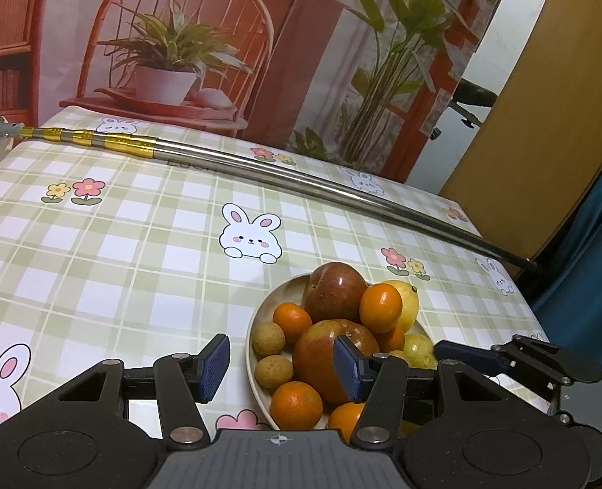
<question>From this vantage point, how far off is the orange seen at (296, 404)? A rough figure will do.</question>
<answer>approx. 188 mm</answer>
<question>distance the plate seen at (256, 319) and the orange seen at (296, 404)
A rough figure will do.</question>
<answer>approx. 75 mm</answer>
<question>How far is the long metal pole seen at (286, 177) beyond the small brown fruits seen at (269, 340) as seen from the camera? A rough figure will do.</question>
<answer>approx. 217 mm</answer>
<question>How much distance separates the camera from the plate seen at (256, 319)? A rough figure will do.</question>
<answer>approx. 237 mm</answer>
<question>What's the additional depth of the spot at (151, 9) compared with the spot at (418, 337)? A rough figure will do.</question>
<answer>approx. 188 mm</answer>
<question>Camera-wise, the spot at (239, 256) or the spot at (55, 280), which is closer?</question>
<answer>the spot at (55, 280)</answer>
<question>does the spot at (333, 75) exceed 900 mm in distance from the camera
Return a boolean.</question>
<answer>false</answer>
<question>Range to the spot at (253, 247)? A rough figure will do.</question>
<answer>approx. 336 mm</answer>
